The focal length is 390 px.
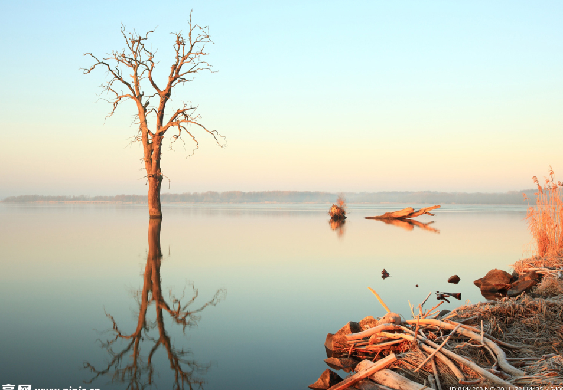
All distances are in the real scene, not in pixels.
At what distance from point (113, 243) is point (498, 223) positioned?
65.9 feet

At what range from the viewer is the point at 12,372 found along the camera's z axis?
3.26m

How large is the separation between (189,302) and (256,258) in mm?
4140

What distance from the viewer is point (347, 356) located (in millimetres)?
3989

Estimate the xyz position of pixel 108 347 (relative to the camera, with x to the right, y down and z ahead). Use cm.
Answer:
(-170, 151, 384)

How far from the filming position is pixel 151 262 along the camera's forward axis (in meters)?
8.78

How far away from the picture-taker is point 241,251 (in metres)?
10.7

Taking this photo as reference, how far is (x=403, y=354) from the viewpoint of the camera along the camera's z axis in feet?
12.0

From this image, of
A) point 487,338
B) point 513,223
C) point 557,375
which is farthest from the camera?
point 513,223

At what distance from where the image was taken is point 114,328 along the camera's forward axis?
4.39 meters

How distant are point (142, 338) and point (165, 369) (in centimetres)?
82

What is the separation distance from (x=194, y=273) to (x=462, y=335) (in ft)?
16.8

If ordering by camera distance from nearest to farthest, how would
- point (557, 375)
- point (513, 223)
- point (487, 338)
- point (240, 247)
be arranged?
point (557, 375) → point (487, 338) → point (240, 247) → point (513, 223)

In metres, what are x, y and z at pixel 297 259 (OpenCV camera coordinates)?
(0.38, 1.58, 9.53)

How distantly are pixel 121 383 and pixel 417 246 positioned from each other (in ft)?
34.4

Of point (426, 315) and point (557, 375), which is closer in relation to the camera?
point (557, 375)

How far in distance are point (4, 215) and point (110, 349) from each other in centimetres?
2895

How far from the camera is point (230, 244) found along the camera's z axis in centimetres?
1216

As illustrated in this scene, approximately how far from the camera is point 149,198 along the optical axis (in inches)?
870

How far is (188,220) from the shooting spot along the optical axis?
24113mm

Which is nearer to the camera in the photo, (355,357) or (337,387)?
(337,387)

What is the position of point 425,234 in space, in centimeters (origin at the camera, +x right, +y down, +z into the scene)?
(599, 166, 1640)

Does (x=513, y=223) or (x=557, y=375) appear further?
(x=513, y=223)
